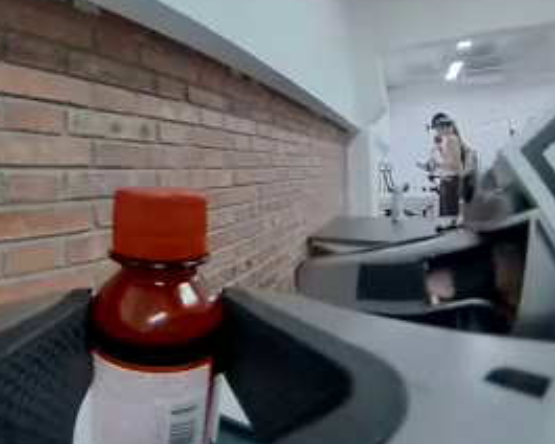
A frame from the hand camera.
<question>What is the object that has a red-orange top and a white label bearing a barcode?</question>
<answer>A brown bottle</answer>
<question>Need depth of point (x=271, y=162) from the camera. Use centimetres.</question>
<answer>131.8 centimeters</answer>
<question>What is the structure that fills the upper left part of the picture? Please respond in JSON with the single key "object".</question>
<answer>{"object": "brick wall"}</answer>
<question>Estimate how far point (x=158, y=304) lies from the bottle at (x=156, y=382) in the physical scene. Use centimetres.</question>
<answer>2.9 centimeters</answer>
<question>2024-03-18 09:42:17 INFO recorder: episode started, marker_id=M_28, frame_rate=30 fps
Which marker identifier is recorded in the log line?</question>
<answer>M_28</answer>
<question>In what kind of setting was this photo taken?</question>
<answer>An indoor room</answer>
